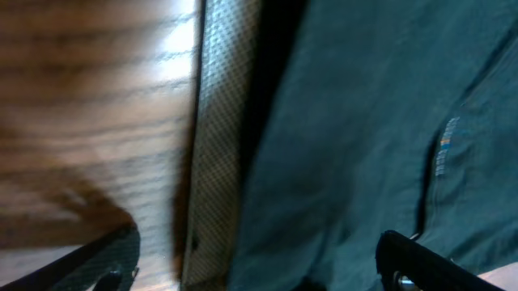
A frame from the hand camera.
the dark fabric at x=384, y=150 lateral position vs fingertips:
2.6in to the right
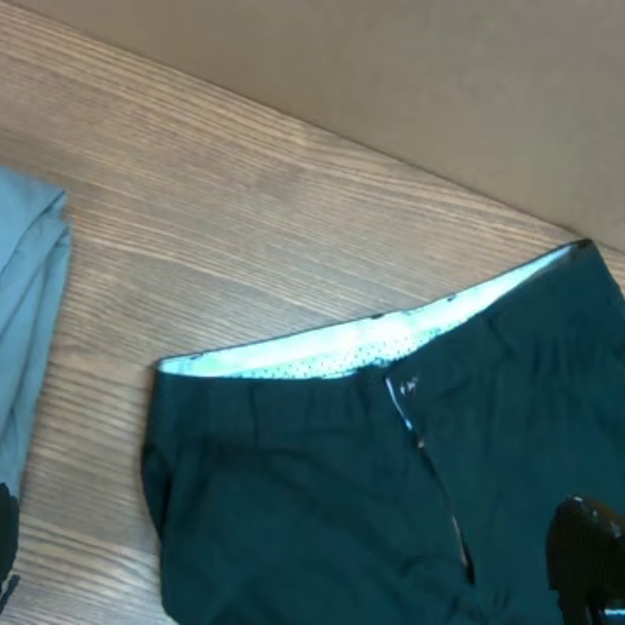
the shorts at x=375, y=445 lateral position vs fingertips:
2.7in to the right
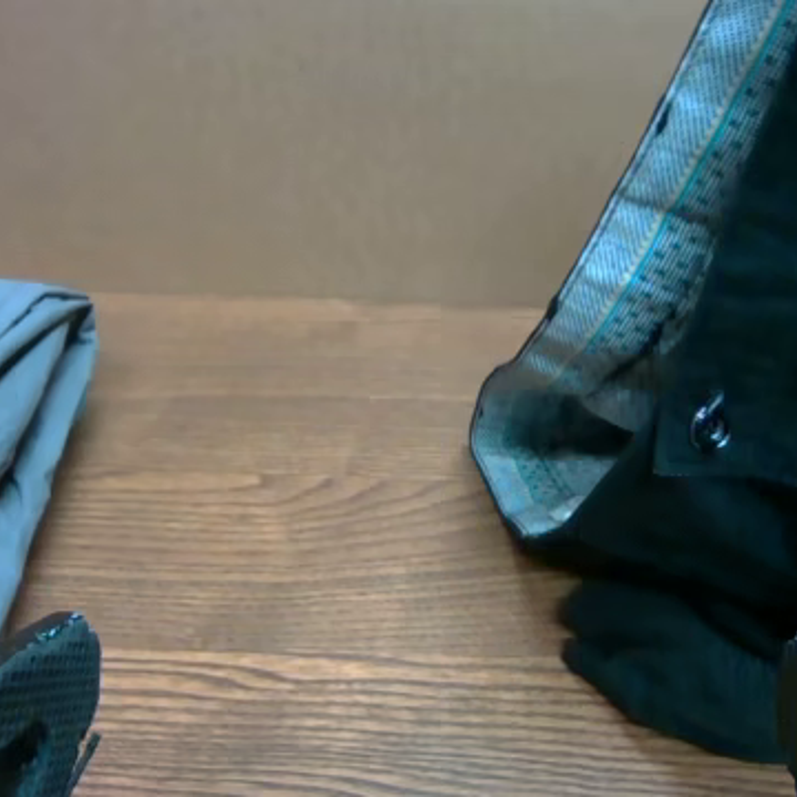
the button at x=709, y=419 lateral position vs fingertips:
3.2in to the right
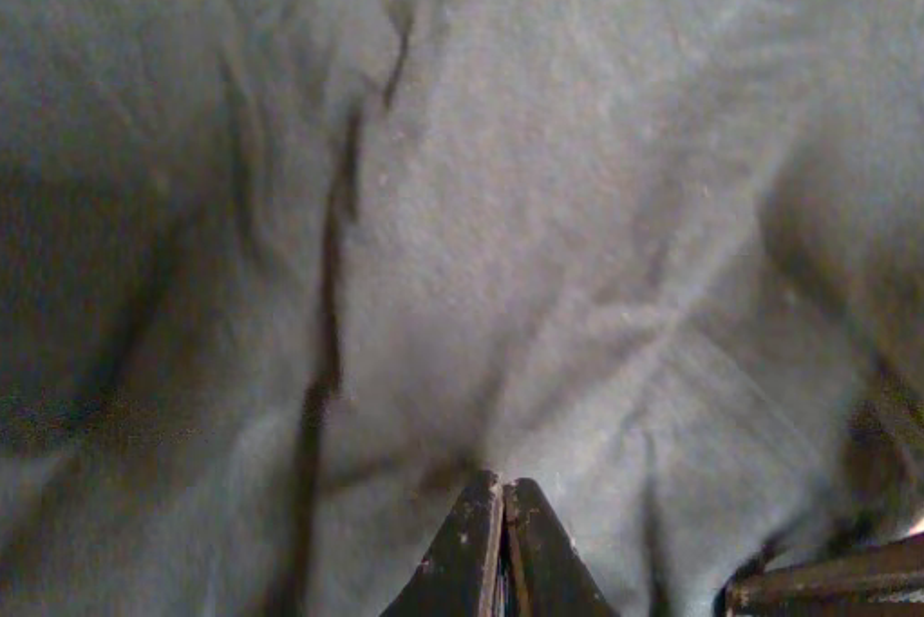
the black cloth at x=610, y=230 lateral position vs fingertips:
1.1in to the right
